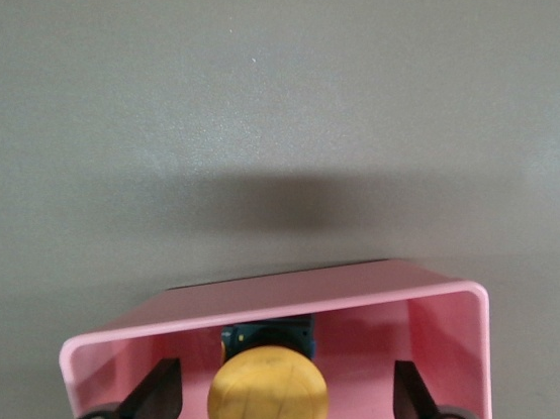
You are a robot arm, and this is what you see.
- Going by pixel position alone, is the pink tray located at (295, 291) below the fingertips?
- no
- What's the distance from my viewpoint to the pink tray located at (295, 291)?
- roughly 155 millimetres
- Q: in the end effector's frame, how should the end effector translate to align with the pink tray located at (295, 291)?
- right: 2 millimetres / up: 36 millimetres
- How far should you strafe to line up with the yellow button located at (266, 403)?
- left: 5 millimetres
